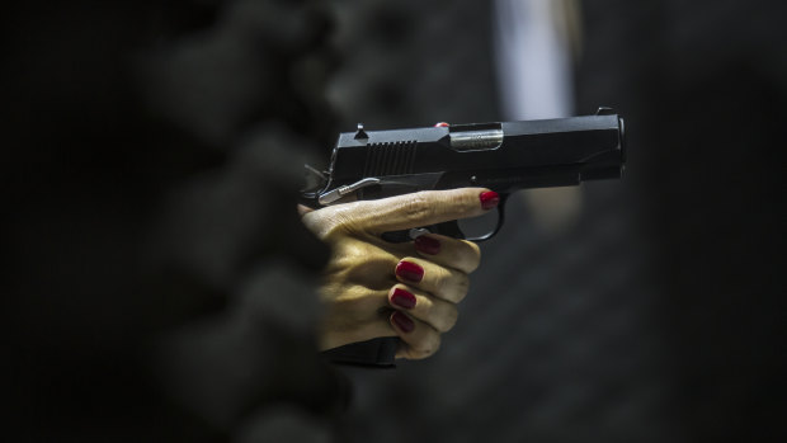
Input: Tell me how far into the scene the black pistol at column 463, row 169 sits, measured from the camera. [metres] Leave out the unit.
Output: 0.56
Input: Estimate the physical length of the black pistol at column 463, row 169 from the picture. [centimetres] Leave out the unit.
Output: 19
